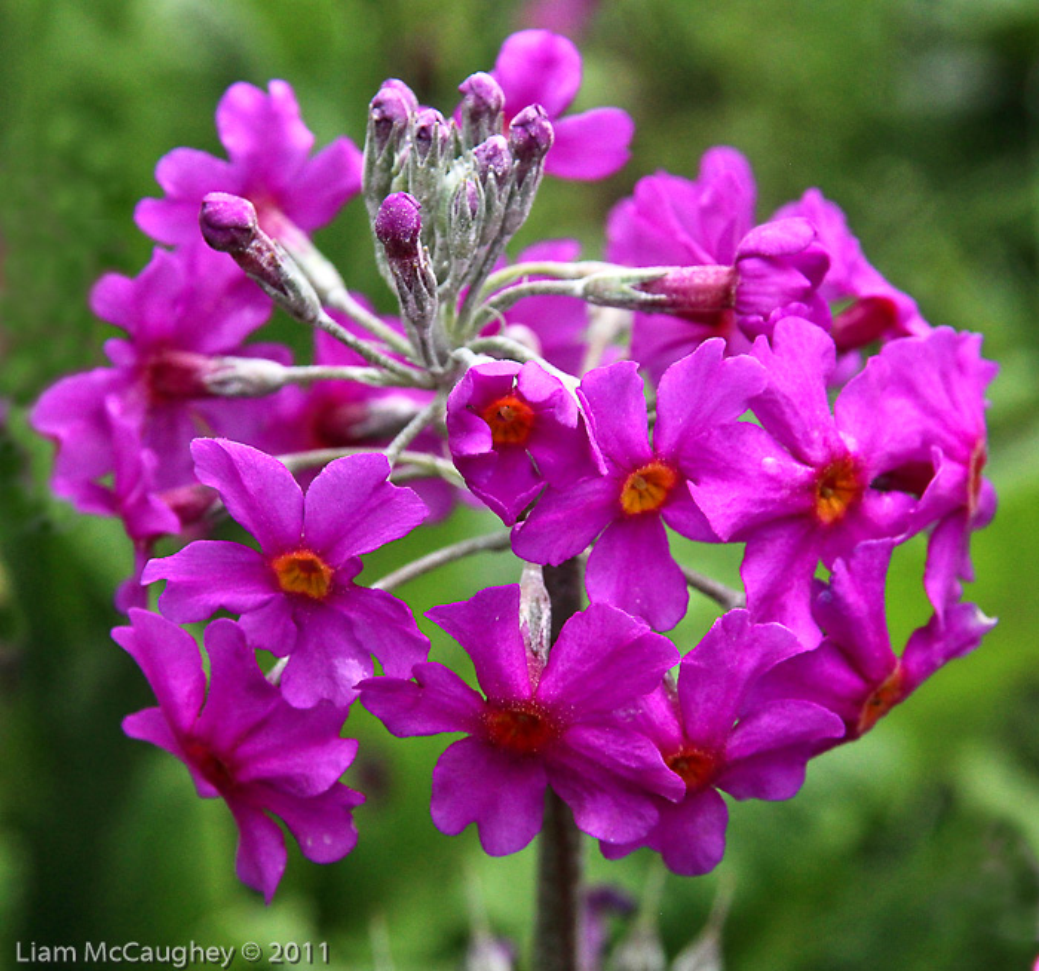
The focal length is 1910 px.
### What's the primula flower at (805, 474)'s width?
Approx. 2.0 cm

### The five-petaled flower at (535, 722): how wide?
Approx. 2.3 cm

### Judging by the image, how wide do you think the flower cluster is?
Approx. 6.5 cm

